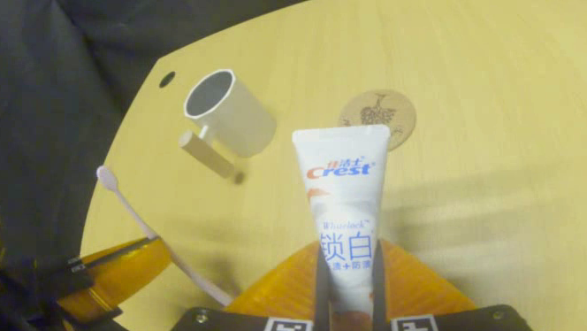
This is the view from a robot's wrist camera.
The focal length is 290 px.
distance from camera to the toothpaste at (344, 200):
11.6 centimeters
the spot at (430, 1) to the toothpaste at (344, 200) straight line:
48.8 centimeters
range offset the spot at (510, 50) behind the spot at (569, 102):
6.8 centimeters
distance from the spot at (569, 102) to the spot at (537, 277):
22.3 centimeters
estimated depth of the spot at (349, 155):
11.1 centimeters
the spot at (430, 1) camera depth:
38.4 centimeters
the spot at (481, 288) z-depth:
18.3 centimeters
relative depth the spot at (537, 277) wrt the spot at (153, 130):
-39.7 centimeters
